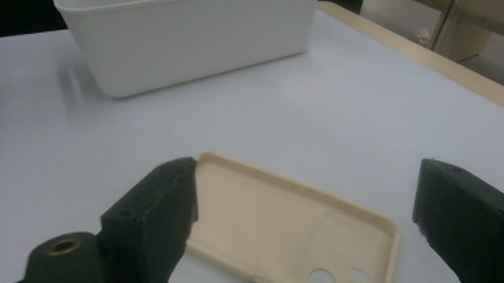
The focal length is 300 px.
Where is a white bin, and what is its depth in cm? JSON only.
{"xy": [160, 38], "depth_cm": 28.9}
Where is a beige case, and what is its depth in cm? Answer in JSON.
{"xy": [300, 242], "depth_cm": 20.5}
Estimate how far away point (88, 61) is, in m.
0.28
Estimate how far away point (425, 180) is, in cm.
9.0
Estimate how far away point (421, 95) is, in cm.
34.5
